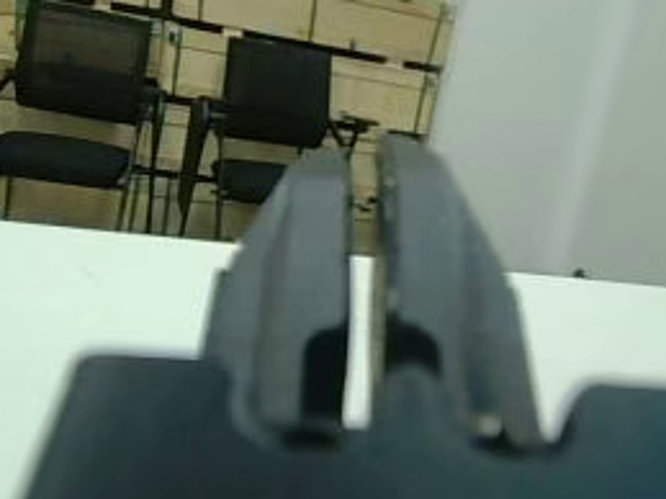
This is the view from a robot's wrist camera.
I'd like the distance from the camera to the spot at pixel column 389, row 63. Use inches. approx. 119.8 in
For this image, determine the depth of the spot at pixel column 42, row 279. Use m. approx. 0.602 m
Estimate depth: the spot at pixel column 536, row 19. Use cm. approx. 307.3 cm
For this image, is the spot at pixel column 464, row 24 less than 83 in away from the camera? no
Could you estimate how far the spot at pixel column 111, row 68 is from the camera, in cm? approx. 250.3 cm
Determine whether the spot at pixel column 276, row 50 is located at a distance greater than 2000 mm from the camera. yes
